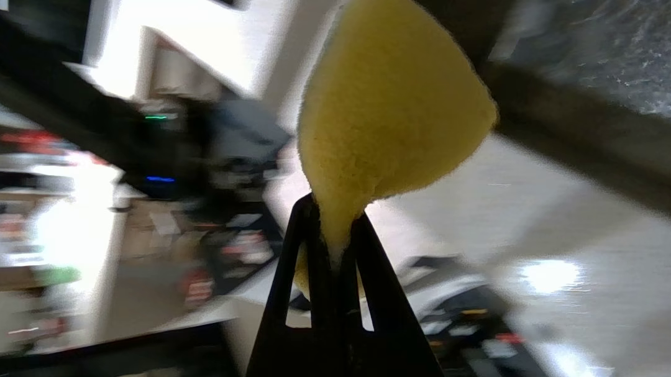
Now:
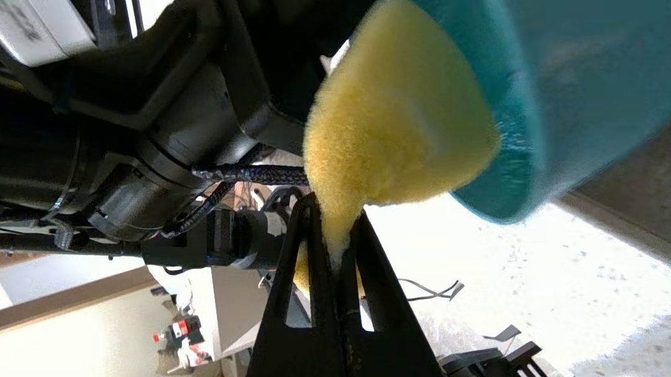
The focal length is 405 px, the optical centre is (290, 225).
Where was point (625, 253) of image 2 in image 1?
[519, 160]
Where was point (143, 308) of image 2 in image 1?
out of view
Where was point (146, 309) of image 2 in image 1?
out of view
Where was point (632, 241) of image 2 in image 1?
[524, 152]
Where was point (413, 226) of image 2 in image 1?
hidden
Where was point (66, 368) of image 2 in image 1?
out of view
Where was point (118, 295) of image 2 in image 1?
out of view
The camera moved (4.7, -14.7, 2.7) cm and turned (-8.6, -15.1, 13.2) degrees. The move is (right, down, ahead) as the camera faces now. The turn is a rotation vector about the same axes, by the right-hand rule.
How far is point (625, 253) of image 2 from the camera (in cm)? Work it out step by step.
Match in image 1: (519, 160)
Lens distortion: small
Without the rotation = (519, 160) rotated by (8.6, 15.1, -13.2) degrees = (670, -7)
Parallax in y = -7 - 253 = -260 px
Pixels from centre = -7 - 225 = -232 px
Depth = (focal length · move down - pixels from centre · move ahead) / parallax = (405 · (-14.7) - (-232) · 2.7) / (-260) = (-5953.5 - (-626.4)) / (-260) = -5327.1 / (-260) = 20.5 cm
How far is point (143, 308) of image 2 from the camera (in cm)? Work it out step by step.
Match in image 1: out of view, so can't triangulate
Depth by eye ≈ 351.1 cm
